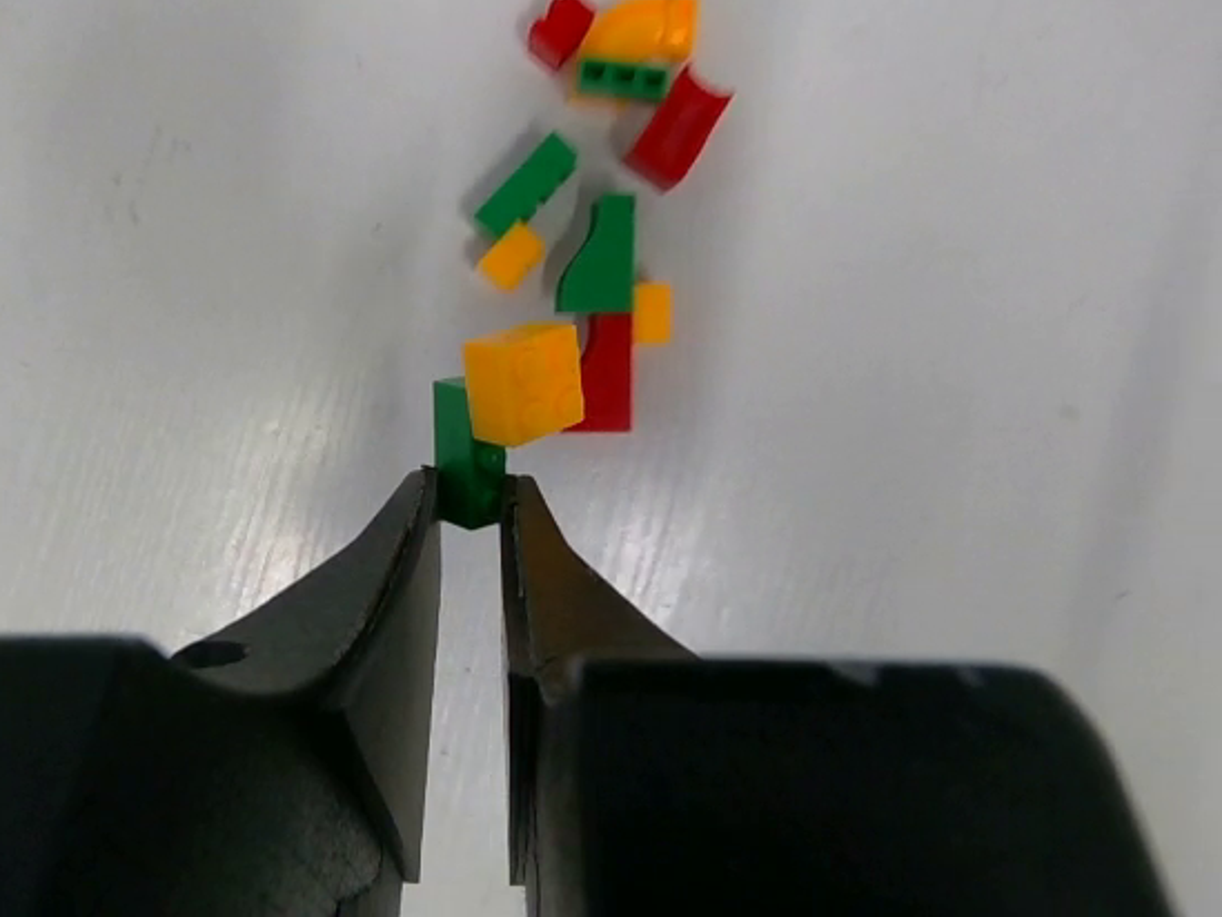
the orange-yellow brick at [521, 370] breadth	18 millimeters
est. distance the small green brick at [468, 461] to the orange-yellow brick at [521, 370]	20 millimeters
